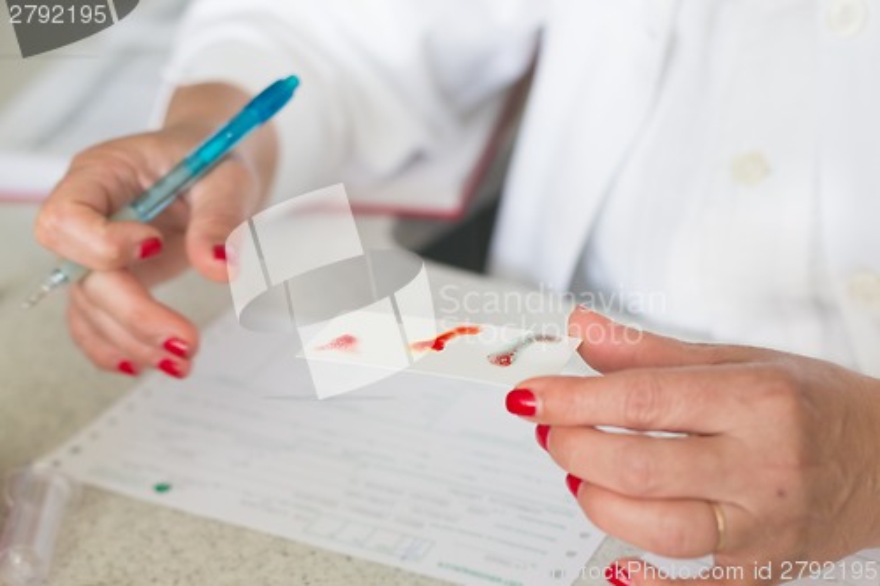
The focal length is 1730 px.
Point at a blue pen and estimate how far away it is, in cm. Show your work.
Pixel: (185, 175)
Endpoints: (23, 305), (298, 80)
Apparent size = √((298 - 23)² + (305 - 80)²) = 355 px
Physical size ≈ 13.8 cm
Depth = focal length · physical size / apparent size = 1730 · 13.8 / 355 = 67.3 cm
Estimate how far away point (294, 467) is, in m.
0.647
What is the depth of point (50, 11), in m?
0.599
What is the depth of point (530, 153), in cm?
83.0
